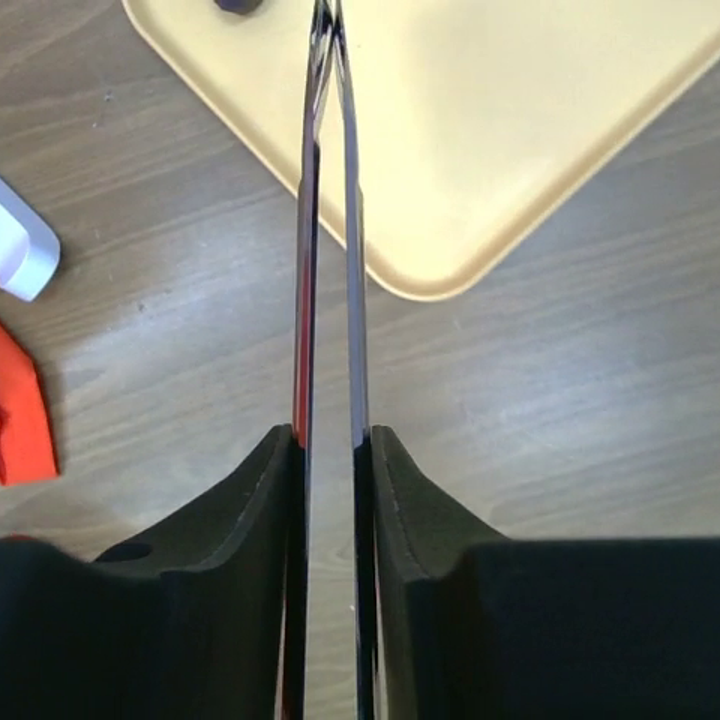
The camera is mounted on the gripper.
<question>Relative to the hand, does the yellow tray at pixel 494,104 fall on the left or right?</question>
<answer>I'm going with right.</answer>
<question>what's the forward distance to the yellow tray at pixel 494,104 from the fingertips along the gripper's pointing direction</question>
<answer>0.184 meters.</answer>
